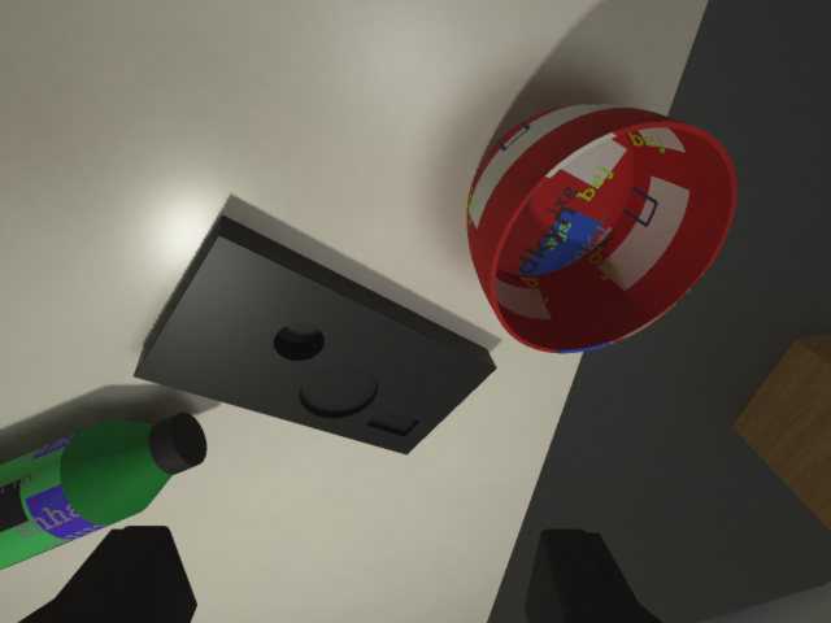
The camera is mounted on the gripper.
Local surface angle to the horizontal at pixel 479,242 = 85 degrees
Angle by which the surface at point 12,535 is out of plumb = 70 degrees
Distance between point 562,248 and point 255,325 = 16.9 centimeters
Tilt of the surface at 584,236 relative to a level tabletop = 0 degrees
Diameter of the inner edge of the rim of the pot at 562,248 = 10.5 centimeters
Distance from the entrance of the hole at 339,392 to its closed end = 0.5 centimeters
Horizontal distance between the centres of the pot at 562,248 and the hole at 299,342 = 14.9 centimeters
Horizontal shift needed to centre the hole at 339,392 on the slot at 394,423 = 4.8 centimeters
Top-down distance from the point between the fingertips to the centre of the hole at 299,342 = 6.3 centimeters
